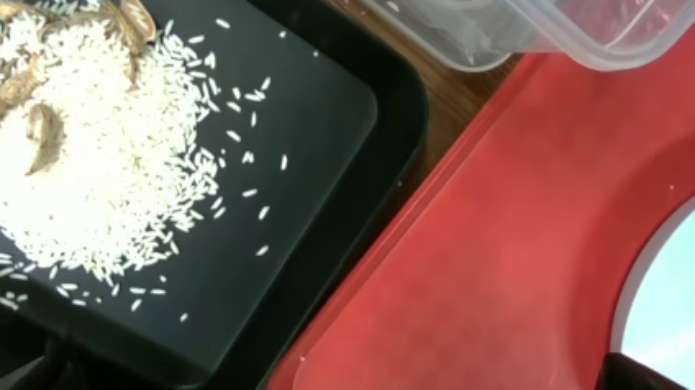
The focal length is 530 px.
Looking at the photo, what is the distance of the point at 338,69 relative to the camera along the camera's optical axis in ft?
0.748

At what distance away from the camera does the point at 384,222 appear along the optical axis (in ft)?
0.799

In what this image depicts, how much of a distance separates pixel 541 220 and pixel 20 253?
0.235 m

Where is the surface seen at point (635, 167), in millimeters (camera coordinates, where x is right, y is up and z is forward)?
(141, 13, 260)

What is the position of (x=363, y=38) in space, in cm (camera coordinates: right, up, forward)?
(0.6, 5.8, 19.6)

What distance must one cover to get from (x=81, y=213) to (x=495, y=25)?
0.191 meters

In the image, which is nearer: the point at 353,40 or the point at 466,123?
the point at 353,40

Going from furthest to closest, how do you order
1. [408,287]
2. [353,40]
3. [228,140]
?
1. [408,287]
2. [228,140]
3. [353,40]

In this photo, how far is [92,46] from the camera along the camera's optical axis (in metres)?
0.197

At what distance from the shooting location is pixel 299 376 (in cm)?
25.2

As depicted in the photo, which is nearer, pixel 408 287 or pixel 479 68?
pixel 479 68

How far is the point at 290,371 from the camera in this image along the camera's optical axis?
24.7cm

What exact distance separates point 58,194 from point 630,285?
0.883ft

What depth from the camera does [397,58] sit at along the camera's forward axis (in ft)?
0.633

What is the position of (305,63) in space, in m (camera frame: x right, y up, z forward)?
(-0.018, 0.056, 0.225)

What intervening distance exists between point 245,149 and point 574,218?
16.1cm

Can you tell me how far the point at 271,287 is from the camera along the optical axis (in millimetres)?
241

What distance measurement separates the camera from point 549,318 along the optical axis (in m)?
0.269

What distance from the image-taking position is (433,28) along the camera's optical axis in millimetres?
228

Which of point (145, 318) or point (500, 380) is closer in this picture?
point (145, 318)

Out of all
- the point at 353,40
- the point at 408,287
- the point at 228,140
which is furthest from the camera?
the point at 408,287

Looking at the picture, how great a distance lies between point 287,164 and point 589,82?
0.145m

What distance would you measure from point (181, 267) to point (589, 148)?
19.7 cm
